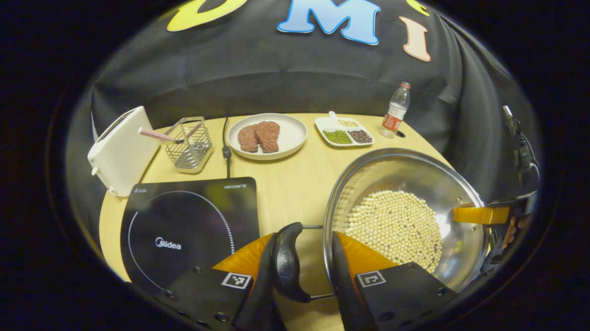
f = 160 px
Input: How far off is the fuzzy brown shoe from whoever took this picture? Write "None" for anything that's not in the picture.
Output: None
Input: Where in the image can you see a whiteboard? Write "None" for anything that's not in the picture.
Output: None
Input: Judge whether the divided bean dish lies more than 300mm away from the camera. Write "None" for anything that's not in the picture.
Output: yes
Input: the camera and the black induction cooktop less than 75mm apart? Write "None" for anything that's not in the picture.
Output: no
